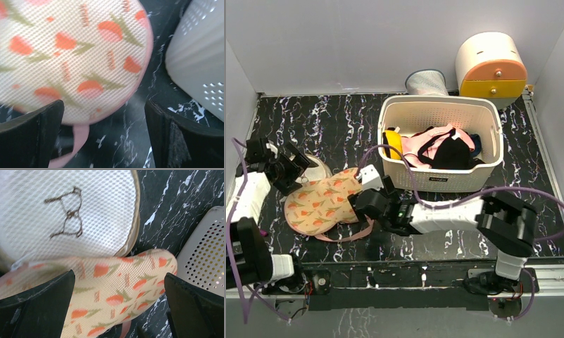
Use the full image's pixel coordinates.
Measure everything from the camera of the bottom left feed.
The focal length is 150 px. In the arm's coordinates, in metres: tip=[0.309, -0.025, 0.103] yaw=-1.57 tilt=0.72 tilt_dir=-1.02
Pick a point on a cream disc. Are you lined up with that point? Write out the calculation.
Cream disc: pixel (62, 212)
Spot straight below the gripper: (95, 254)
Offset right in the picture ≈ -0.025 m
Offset up in the picture ≈ 0.053 m
Picture right, in the arm's axes = (cos(yaw), sin(yaw)) = (cos(-1.57), sin(-1.57)) = (0.001, -1.000)
Picture up, in the arm's axes = (-sin(yaw), cos(yaw)) = (1.000, 0.001)
Move = offset right × picture right + offset up × picture up = -0.025 × (0.001, -1.000) + 0.053 × (1.000, 0.001) = (0.053, 0.025) m
Target = tip + move = (0.309, -0.025) + (0.053, 0.025) = (0.362, 0.000) m
Length of the move = √(0.053² + 0.025²) = 0.059 m
Lined up (within 0.02 m)? 0.059 ≥ 0.02, so no
